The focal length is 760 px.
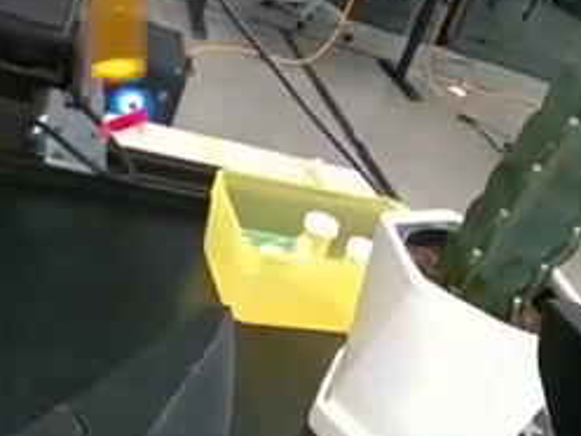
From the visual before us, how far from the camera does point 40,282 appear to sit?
0.517 metres

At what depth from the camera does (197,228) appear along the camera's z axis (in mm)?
643

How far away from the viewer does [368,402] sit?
44.4 centimetres

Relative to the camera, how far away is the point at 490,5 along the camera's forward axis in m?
4.802

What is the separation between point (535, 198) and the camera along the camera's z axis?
39.3cm

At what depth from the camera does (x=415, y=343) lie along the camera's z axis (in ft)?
1.346

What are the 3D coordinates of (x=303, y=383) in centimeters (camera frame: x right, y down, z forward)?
(0.9, 11.1, 51.7)

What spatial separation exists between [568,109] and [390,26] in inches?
179.16

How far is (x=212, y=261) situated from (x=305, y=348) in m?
0.104

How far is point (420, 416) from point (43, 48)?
38.2 centimetres

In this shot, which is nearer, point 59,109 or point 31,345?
point 31,345

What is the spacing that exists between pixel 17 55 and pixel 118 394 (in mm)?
557

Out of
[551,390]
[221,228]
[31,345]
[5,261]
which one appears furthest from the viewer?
[221,228]

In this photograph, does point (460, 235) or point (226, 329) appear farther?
point (460, 235)

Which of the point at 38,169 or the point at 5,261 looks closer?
the point at 5,261

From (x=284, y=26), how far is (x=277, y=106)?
4.234 feet

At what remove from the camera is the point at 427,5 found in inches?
171.36

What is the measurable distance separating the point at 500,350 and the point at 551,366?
307 mm

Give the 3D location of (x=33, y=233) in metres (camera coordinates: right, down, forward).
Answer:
(-0.184, 0.011, 0.562)

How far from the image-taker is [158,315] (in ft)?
1.734

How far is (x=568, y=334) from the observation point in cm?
9.5

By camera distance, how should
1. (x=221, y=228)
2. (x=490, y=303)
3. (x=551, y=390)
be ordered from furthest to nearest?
(x=221, y=228)
(x=490, y=303)
(x=551, y=390)

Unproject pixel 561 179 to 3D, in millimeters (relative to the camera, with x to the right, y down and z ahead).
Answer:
(139, -20, 385)
